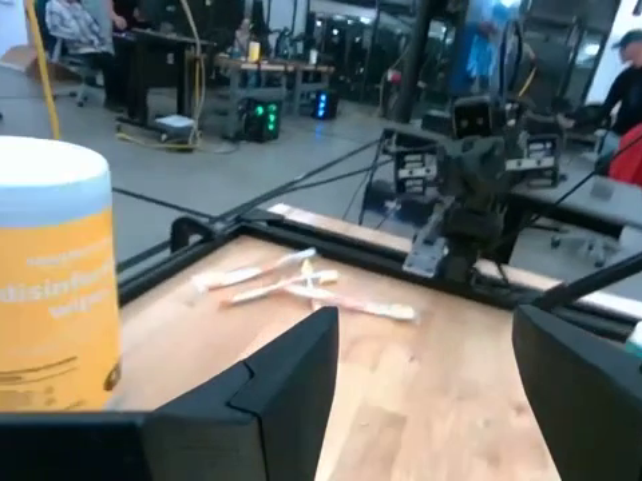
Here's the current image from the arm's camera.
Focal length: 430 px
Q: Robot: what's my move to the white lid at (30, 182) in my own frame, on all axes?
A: 21.9 centimeters left, 0.4 centimeters up, 15.3 centimeters forward
